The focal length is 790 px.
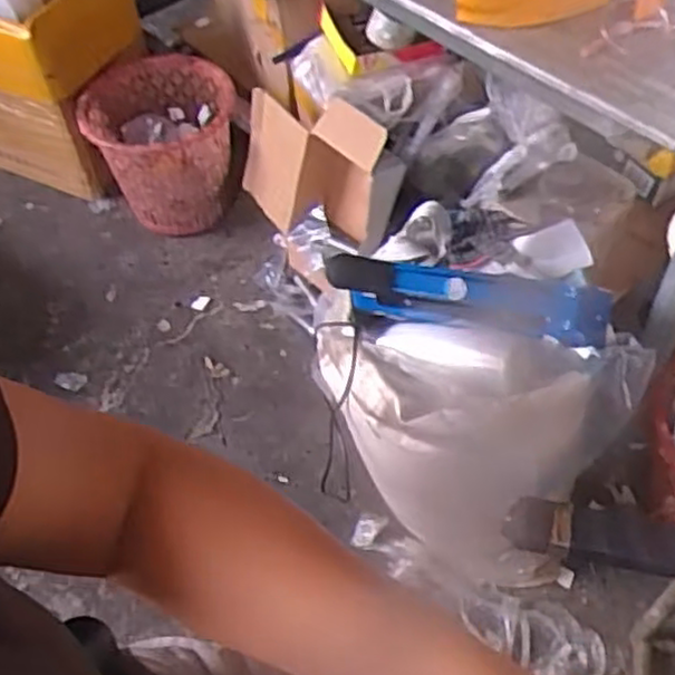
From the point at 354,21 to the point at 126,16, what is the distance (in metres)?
0.483

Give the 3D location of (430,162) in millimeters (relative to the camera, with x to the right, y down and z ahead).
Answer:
(155, -294, 1327)

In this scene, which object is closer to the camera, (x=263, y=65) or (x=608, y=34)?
(x=608, y=34)

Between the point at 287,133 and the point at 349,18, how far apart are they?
0.222m

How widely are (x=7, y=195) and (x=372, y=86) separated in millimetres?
814

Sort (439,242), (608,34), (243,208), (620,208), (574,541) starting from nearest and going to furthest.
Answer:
(608,34)
(574,541)
(439,242)
(620,208)
(243,208)

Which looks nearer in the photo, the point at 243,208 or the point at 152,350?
the point at 152,350

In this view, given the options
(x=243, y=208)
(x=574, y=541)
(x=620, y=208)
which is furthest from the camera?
(x=243, y=208)

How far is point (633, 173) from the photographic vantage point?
4.490 feet

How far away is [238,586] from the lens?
1.251 feet

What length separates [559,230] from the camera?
0.940 m

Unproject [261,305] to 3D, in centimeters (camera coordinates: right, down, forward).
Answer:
(-13.8, -5.9, 145.0)

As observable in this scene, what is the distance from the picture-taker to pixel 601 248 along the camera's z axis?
1.168 meters

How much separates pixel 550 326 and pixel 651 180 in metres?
0.627

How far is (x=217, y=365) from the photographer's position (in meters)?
1.376

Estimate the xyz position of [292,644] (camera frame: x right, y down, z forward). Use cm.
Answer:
(-2.1, 14.2, 37.1)

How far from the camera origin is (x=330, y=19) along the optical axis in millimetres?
1329

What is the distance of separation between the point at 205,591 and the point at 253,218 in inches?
49.69

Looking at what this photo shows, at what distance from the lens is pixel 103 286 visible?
1492 millimetres

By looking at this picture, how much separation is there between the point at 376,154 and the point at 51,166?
29.63 inches

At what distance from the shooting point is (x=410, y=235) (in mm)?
999

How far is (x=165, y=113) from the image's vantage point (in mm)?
1542
